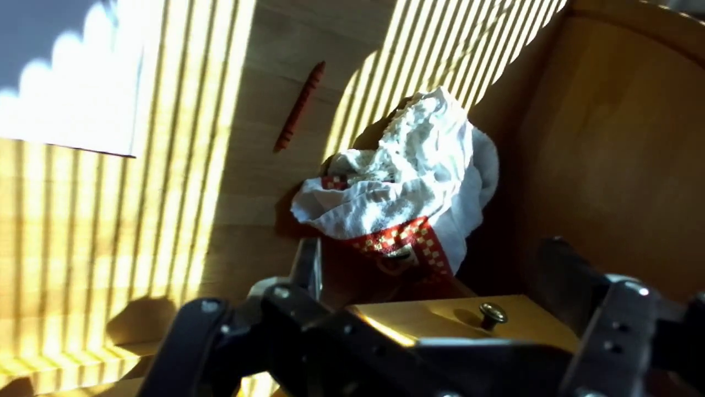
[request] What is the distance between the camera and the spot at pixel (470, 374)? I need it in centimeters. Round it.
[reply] Approximately 9 cm.
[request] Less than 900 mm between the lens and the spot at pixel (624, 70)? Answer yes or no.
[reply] Yes.
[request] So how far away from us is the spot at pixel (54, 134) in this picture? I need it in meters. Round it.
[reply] Approximately 0.28 m.
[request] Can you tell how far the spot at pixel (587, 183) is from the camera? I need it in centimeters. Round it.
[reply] Approximately 46 cm.
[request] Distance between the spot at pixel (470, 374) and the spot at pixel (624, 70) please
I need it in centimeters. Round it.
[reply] Approximately 48 cm.
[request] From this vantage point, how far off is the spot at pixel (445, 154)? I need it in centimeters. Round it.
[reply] Approximately 42 cm.
